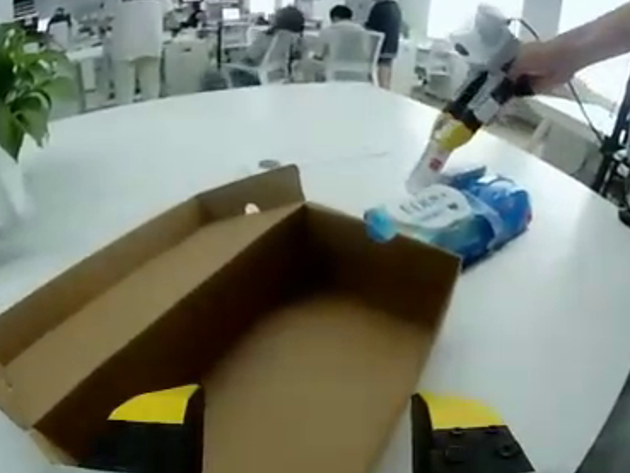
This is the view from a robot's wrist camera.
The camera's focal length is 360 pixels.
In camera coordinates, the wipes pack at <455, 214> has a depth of 38.6 centimeters.
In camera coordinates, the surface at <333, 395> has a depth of 26.5 centimeters.
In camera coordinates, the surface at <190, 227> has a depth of 40.0 centimeters.
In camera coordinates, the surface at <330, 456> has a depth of 22.2 centimeters.
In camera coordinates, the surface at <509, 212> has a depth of 45.5 centimeters.
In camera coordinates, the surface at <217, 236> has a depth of 33.9 centimeters.
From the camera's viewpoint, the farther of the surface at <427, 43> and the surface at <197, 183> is the surface at <427, 43>.
